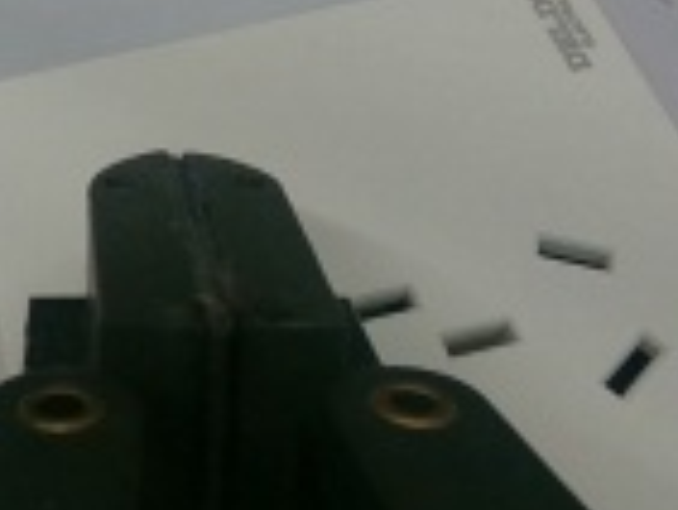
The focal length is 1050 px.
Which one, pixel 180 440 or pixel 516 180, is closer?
pixel 180 440

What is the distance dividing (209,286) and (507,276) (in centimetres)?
5.2

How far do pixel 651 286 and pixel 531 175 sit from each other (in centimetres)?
1.7

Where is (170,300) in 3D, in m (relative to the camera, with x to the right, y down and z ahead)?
(-0.012, 0.003, 0.076)

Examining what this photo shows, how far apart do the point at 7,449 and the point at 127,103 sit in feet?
0.236

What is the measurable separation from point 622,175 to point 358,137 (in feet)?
0.099

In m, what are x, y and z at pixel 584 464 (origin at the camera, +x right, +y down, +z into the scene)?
(0.023, 0.021, 0.114)

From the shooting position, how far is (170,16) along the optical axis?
0.165 meters

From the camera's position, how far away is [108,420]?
6.6 centimetres

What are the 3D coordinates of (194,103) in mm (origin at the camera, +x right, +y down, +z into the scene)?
(-18, -19, 128)

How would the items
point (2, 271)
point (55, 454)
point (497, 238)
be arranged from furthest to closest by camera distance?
point (497, 238)
point (2, 271)
point (55, 454)

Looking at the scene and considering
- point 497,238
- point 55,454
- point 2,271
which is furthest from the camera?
point 497,238

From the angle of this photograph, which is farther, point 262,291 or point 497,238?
point 497,238

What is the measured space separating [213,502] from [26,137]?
6.3 centimetres

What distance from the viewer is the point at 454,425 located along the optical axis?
0.229 ft

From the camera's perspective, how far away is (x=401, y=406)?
7.2 centimetres

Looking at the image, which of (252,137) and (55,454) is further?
(252,137)

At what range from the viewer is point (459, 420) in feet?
0.231

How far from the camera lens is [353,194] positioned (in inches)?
4.91

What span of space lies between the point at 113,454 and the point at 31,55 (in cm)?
11.0

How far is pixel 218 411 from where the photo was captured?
0.245 feet

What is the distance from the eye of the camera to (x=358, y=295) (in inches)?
4.67

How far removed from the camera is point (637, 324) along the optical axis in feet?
0.401
